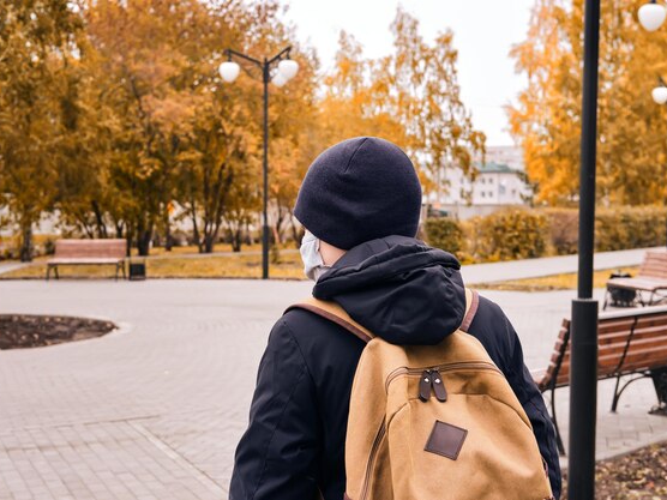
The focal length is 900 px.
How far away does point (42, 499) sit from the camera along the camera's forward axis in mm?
4997

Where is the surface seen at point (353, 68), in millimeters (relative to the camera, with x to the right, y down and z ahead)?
(907, -8298, 40996)

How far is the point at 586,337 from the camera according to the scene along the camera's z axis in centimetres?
433

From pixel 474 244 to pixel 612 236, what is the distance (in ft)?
19.7

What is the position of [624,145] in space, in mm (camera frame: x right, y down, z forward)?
(12595, -4519, 38683)

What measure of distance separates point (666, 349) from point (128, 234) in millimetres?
28316

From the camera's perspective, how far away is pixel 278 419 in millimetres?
1864

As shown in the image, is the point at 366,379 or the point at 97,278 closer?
the point at 366,379

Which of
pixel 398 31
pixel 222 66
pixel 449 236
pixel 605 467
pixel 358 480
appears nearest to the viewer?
pixel 358 480

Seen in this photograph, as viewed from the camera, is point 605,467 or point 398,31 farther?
point 398,31

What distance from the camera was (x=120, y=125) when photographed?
28.8 meters

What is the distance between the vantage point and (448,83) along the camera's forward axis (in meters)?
33.0

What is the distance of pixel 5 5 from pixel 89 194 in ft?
38.6

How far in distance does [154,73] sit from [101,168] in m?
4.46

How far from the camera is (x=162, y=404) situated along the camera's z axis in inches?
296

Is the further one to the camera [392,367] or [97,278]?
[97,278]

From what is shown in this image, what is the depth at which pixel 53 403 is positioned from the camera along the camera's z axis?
752cm

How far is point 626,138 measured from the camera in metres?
38.7

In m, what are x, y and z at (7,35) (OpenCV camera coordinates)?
(-6.01, -3.96, 16.55)

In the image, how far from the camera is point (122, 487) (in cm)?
525

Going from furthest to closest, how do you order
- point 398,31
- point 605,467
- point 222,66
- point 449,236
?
point 398,31 > point 449,236 > point 222,66 > point 605,467

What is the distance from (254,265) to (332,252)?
23.9m

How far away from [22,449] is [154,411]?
54.2 inches
